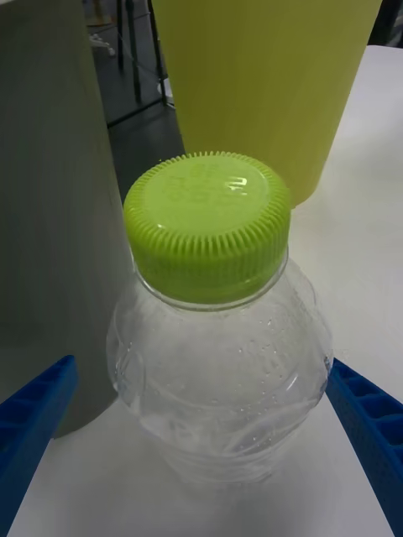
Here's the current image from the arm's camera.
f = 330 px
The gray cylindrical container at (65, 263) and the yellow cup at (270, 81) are 0.21 m apart.
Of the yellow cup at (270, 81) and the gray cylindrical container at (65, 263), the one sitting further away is the yellow cup.
